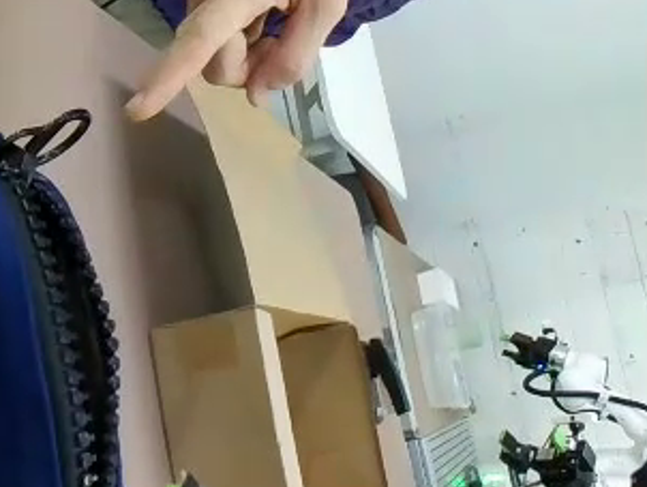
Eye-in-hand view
Q: Estimate the distance between the camera and the surface at (555, 155). Round it. Write numbers in words.
A: Three hundred forty-eight centimetres
Q: Estimate the distance that separates the surface at (61, 466) and the surface at (101, 262). Round it. Write numbers in words.
A: Twenty-six centimetres
Q: What is the Euclidean distance between the surface at (142, 477) and the surface at (470, 95)? Round it. Write numbers in words.
A: Three hundred twenty-three centimetres
Q: Please give distance of the surface at (555, 155) from the surface at (266, 479). Round it. Write numbers in words.
A: Three hundred twenty-two centimetres
Q: How far into the scene is the surface at (266, 310), counting from the camera? Round it. Write numbers in words.
A: Fifty-seven centimetres
Q: How far back from the lens is the surface at (470, 95)? Round it. Write numbers in words.
A: Three hundred fifty centimetres
